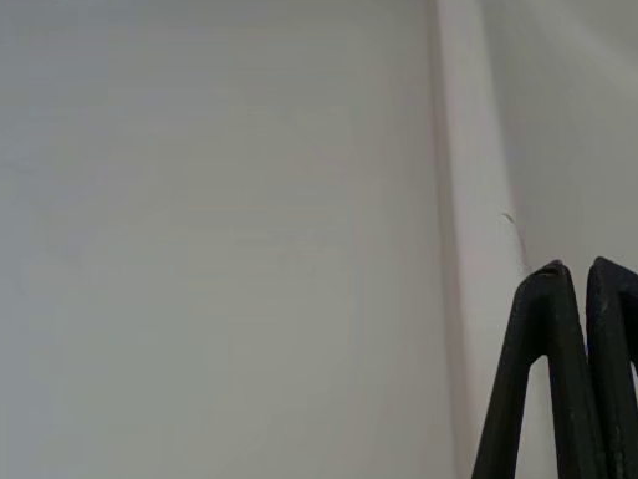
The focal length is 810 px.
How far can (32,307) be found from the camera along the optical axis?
29.3 cm

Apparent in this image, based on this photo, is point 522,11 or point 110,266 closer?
point 110,266

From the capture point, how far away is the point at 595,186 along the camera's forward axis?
337 mm

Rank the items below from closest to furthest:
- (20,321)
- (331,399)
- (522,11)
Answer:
1. (331,399)
2. (20,321)
3. (522,11)

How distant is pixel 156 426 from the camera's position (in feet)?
0.809

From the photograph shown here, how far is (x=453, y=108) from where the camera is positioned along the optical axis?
0.775 ft

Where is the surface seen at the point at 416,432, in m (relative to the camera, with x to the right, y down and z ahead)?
(0.027, 0.055, 0.225)

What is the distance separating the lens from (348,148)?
0.325 metres

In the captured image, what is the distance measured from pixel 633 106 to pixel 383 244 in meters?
0.166

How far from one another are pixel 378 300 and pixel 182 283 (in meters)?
0.069

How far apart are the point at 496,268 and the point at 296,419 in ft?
0.278

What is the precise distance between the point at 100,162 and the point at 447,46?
0.153 meters

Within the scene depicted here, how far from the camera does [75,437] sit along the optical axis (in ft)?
0.820

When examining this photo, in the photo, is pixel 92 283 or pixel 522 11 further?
pixel 522 11

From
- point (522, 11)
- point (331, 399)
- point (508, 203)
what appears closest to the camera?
point (508, 203)

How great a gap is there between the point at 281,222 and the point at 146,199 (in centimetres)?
5.6

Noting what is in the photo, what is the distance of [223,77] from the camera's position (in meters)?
0.378

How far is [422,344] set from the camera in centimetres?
24.7

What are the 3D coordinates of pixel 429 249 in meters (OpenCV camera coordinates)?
(0.038, 0.003, 0.277)

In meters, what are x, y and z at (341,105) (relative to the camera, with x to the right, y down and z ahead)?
(0.011, -0.055, 0.348)

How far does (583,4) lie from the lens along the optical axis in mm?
364

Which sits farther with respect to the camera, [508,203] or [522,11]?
[522,11]
